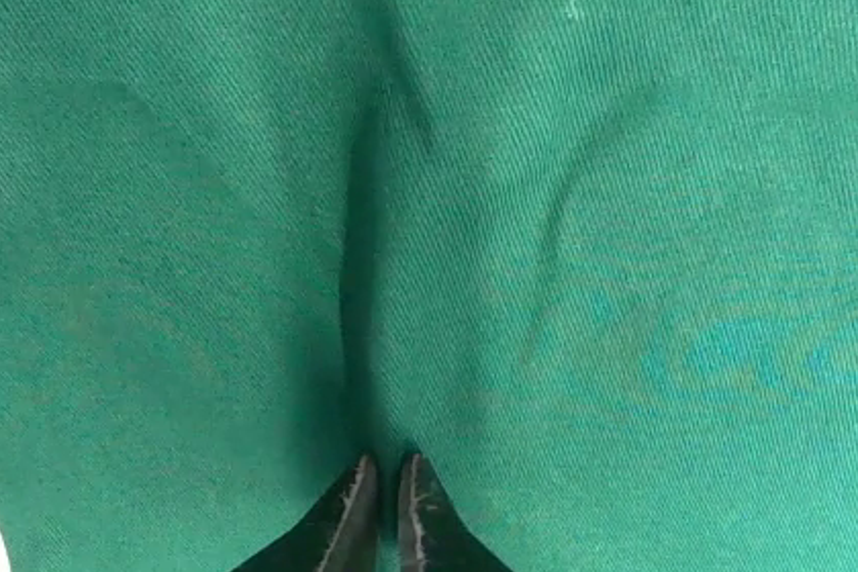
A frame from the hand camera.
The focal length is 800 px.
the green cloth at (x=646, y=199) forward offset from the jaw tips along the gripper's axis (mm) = 17
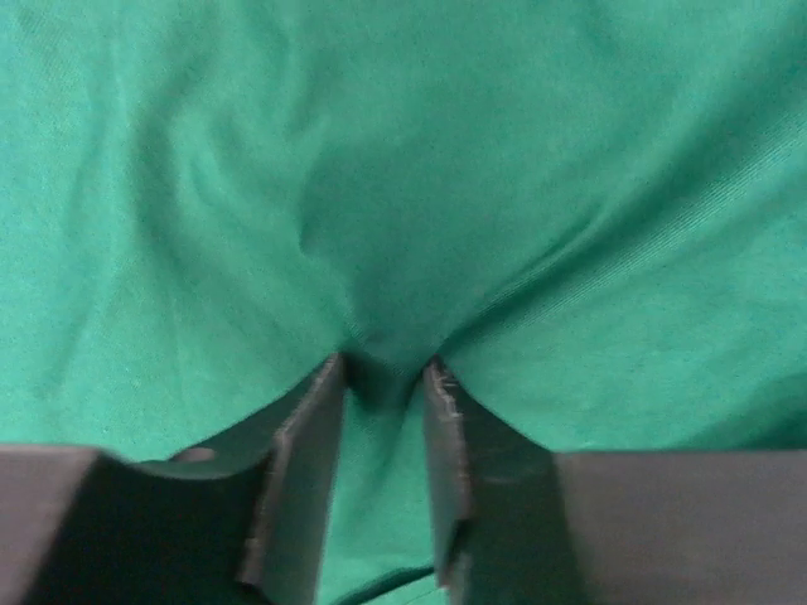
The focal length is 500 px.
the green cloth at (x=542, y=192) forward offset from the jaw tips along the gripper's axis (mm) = 21
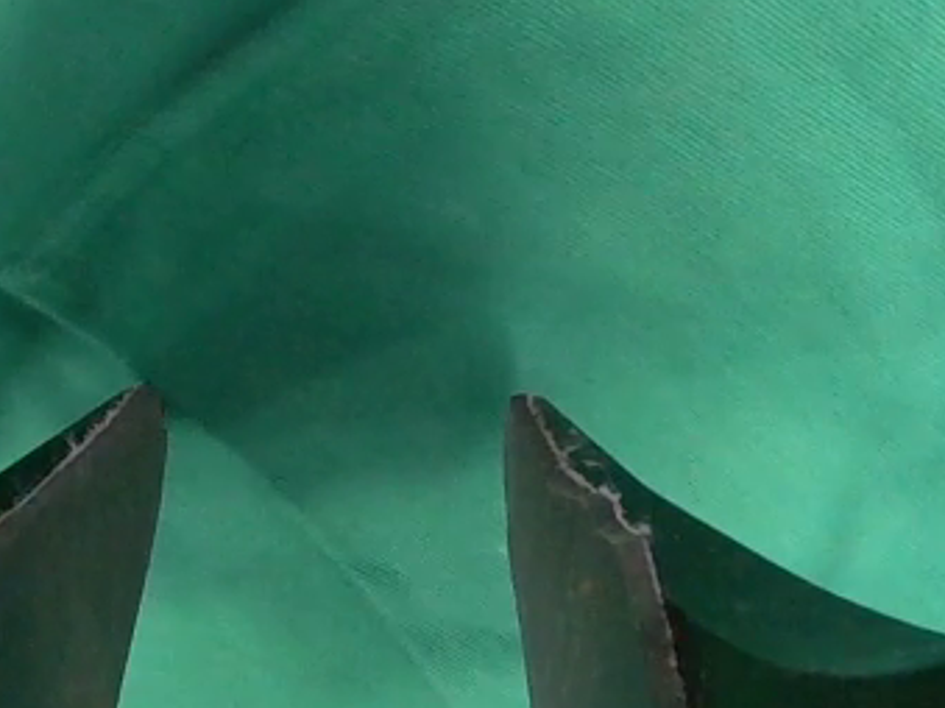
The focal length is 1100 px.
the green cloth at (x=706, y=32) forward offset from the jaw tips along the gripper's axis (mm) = 26
